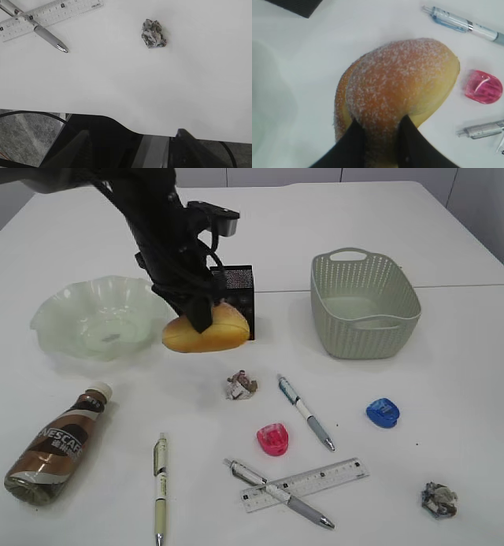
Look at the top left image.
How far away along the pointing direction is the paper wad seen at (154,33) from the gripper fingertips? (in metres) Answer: about 0.149 m
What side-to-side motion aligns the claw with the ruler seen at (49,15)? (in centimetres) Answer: left by 11.1 cm
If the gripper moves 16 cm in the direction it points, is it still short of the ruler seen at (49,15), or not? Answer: yes
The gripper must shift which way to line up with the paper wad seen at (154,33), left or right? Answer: right
